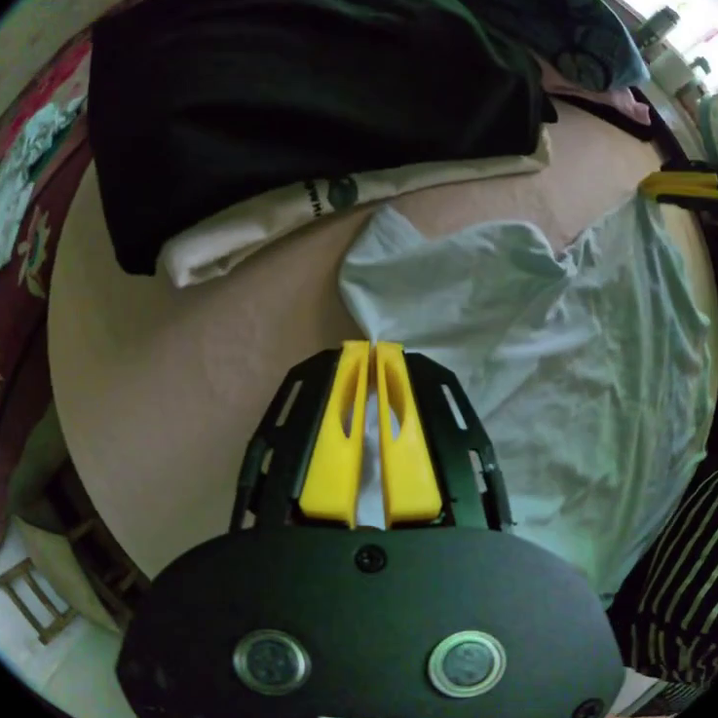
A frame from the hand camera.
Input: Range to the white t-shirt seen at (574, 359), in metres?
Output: The white t-shirt seen at (574, 359) sits about 0.192 m away.
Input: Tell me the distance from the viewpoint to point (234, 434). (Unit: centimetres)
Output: It's 17.4 cm away.
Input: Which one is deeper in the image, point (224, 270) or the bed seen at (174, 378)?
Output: The bed seen at (174, 378) is farther.
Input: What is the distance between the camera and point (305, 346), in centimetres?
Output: 17.6 cm or so.
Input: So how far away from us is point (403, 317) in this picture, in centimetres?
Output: I'd estimate 18.5 cm.
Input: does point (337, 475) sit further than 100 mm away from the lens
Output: no
